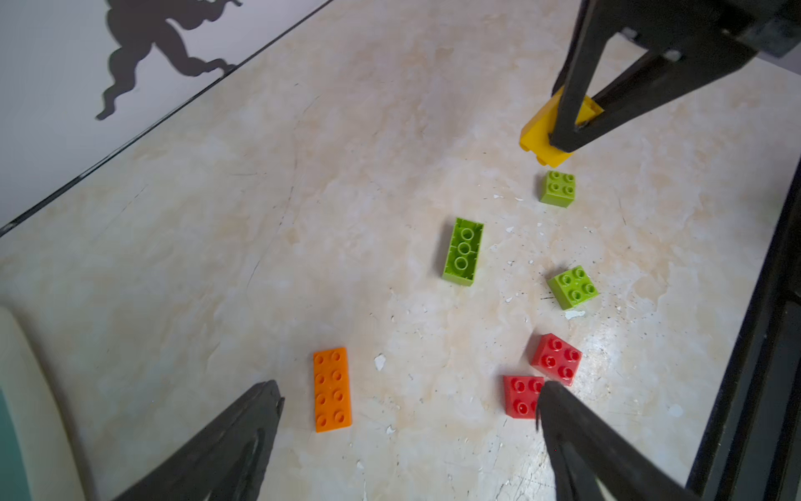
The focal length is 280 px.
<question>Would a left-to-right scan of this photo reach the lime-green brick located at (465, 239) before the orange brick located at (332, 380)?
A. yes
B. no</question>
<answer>B</answer>
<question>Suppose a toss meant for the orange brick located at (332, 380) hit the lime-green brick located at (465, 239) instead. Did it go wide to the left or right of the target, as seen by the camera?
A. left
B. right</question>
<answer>B</answer>
